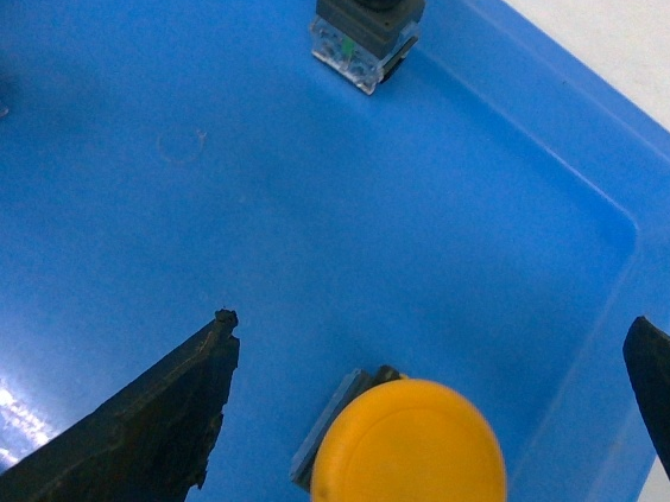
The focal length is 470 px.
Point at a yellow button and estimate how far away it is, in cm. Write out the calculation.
Location: (410, 445)
Endpoints: (323, 439), (495, 439)
Size in pixels = 495 - 323 = 172 px
Real size ≈ 3.5 cm
Depth = focal length * real size / size in pixels = 470 * 3.5 / 172 = 9.6 cm
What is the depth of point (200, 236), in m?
0.169
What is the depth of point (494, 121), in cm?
21.5
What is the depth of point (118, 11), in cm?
19.3
